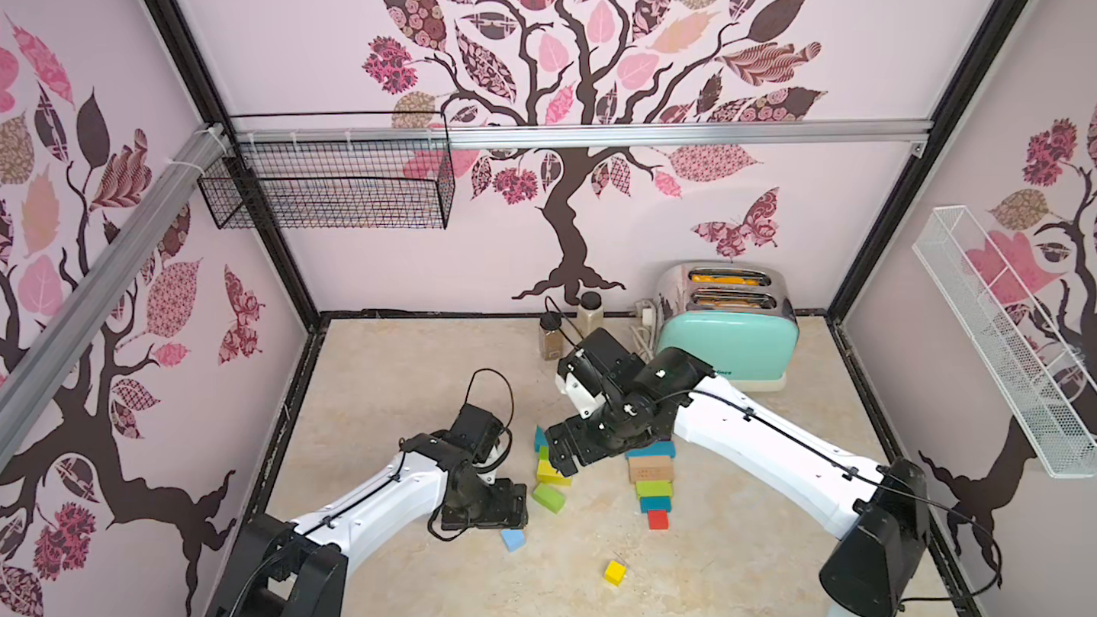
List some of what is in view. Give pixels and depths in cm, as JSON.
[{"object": "printed wood rectangle block", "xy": [638, 472], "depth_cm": 97.8}, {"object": "plain wood rectangle block", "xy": [638, 465], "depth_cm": 99.0}, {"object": "small yellow cube block", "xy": [616, 573], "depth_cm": 85.7}]
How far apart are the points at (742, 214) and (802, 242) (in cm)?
15.4
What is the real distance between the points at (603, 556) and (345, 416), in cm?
56.1
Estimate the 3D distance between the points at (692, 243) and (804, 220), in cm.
22.3
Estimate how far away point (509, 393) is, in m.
0.820
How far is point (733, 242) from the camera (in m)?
1.151
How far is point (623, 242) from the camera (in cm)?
115.1
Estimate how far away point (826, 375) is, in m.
1.136
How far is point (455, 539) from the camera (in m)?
0.722
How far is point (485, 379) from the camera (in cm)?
113.5
